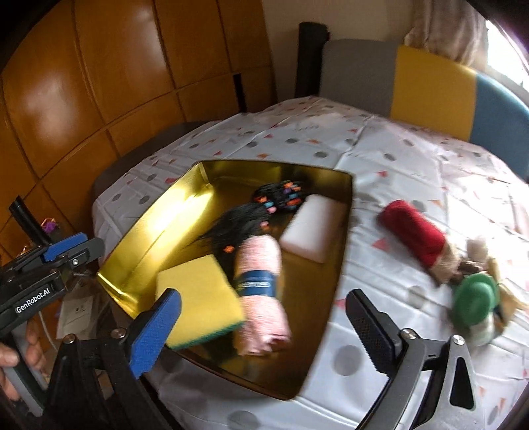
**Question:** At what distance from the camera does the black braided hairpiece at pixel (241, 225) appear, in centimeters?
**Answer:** 23.7 cm

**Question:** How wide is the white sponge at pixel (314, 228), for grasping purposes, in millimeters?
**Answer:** 56 mm

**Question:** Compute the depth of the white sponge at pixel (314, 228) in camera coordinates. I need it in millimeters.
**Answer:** 238 mm

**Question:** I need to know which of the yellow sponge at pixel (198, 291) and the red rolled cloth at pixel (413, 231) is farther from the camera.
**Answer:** the red rolled cloth

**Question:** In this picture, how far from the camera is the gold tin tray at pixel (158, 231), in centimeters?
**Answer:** 29.6 cm

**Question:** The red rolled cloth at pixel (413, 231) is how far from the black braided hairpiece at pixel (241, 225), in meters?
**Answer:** 0.224 m

